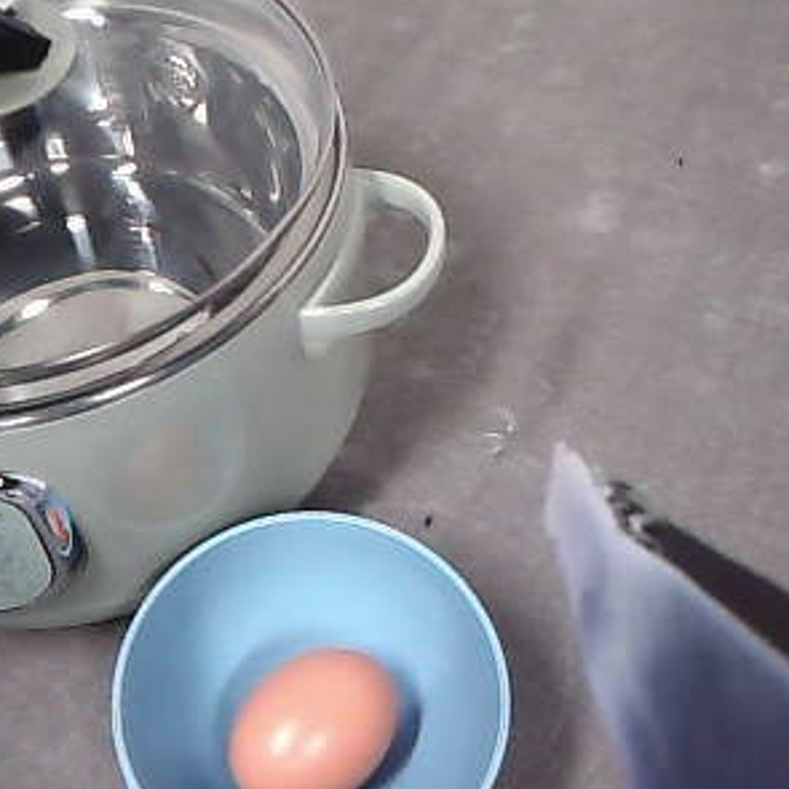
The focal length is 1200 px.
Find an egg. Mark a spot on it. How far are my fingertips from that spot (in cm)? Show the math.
Where the fingertips would meet: pixel (239, 504), depth: about 13.4 cm
Egg: pixel (314, 726), depth: about 37.5 cm
Forward = object depth - fingertip depth = 37.5 - 13.4 = 24.1 cm
Right of the fingertips: about 2.3 cm
Down from the fingertips: about 11.5 cm
Distance = sqrt(forward^2 + right^2 + down^2) = sqrt(24.1^2 + 2.3^2 + 11.5^2) = 26.8 cm
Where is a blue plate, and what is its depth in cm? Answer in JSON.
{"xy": [169, 694], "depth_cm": 39.6}
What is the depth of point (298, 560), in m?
0.412
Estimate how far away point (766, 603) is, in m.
0.101
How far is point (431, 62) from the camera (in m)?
0.652
